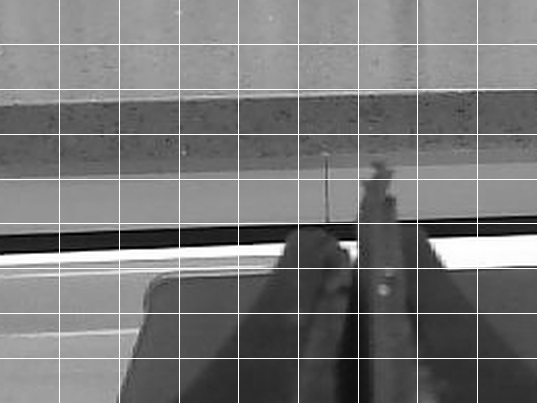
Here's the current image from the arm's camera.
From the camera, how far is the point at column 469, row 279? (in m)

approx. 0.447m

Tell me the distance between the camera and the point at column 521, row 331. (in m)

approx. 0.409m

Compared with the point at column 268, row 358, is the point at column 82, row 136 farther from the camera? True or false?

true

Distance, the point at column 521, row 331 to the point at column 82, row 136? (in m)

approx. 0.313m

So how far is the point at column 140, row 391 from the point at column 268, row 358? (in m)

approx. 0.313m

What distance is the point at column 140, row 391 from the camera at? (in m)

approx. 0.391m

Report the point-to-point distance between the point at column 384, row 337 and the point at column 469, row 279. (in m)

approx. 0.366m

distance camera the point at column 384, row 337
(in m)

approx. 0.090m

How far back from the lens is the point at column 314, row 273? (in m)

approx. 0.104m

